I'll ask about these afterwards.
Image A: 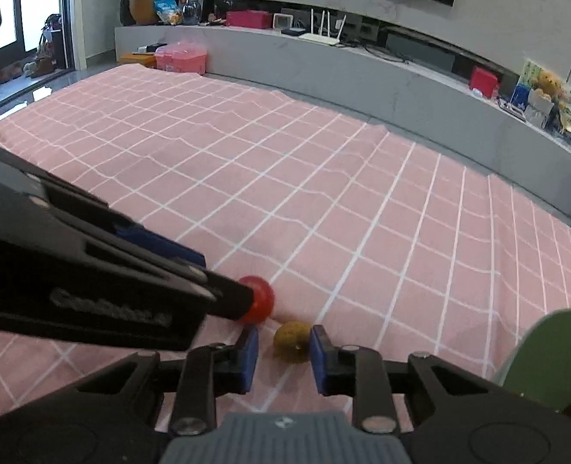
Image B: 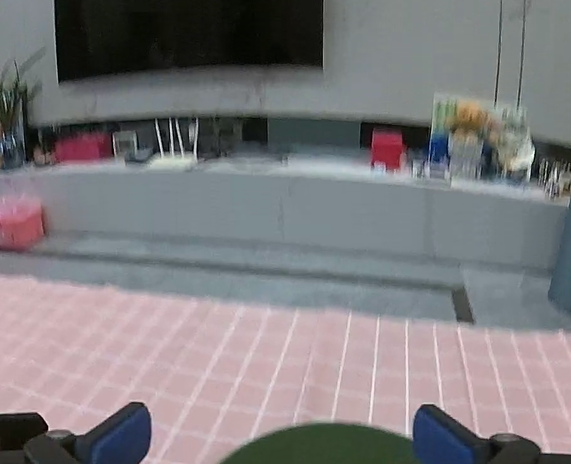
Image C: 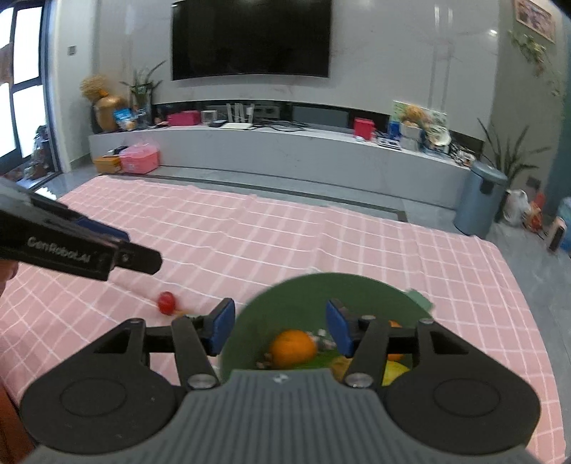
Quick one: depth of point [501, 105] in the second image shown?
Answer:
About 173.9 cm.
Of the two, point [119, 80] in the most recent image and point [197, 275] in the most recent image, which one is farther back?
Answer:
Point [119, 80] in the most recent image.
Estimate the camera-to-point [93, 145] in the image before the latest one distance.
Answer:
About 207.9 cm.
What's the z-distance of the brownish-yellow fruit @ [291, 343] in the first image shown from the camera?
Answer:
About 14.4 cm.
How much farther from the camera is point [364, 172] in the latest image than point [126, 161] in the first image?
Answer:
128.7 cm.
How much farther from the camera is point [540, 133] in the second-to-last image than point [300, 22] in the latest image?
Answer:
46.0 cm.
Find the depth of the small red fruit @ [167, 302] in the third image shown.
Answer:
About 30.3 cm.
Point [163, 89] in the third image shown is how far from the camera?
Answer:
About 186.1 cm.
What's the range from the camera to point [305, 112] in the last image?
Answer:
About 175.8 cm.
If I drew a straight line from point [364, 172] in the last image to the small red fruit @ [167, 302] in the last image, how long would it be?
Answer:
About 153.1 cm.
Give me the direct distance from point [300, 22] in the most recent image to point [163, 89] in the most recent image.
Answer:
About 127.9 cm.
